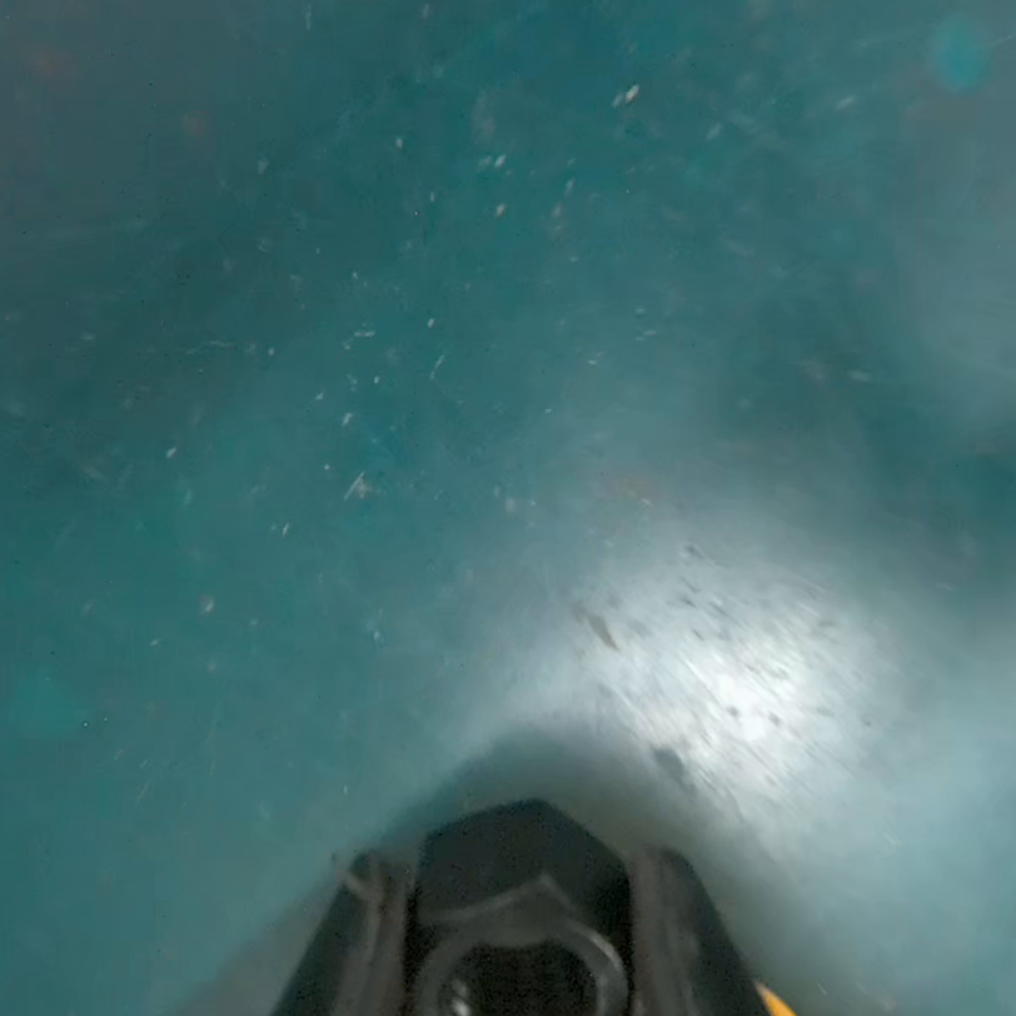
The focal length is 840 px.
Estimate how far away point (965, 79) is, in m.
0.176
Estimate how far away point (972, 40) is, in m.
0.174
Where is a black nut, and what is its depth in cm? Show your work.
Pixel: (523, 890)
Edges: (412, 940), (629, 946)
Apparent span = √((629 − 412)² + (946 − 940)²) = 217 px
Real span ≈ 2.2 cm
Distance from the camera = focal length × real span / apparent span = 840 × 2.2 / 217 = 8.5 cm
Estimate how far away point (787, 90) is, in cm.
17.3
